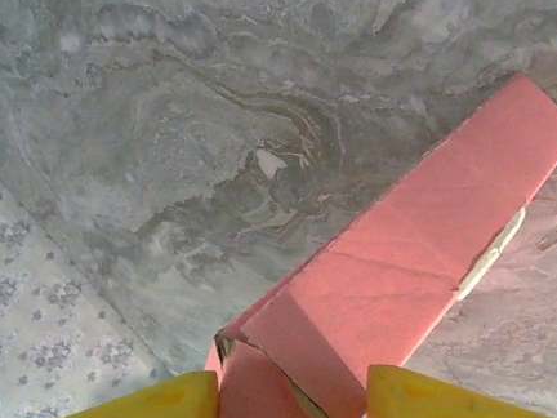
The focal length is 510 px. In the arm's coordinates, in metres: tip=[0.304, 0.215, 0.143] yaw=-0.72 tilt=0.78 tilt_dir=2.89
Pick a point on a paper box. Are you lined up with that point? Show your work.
Paper box: pixel (418, 265)
Spot straight below the gripper: (303, 383)
Offset right in the picture ≈ 0.001 m
Offset up in the picture ≈ 0.000 m
Picture right, in the arm's axes = (cos(yaw), sin(yaw)) = (cos(-0.72), sin(-0.72)) = (0.752, -0.659)
Picture up, in the arm's axes = (-sin(yaw), cos(yaw)) = (0.659, 0.752)
Move = offset right × picture right + offset up × picture up = 0.001 × (0.752, -0.659) + 0.000 × (0.659, 0.752) = (0.001, -0.001) m
Target = tip + move = (0.304, 0.215) + (0.001, -0.001) = (0.305, 0.214) m
Length of the move = √(0.001² + (-0.001)²) = 0.001 m
Lined up (within 0.02 m)? 0.001 < 0.02, so yes
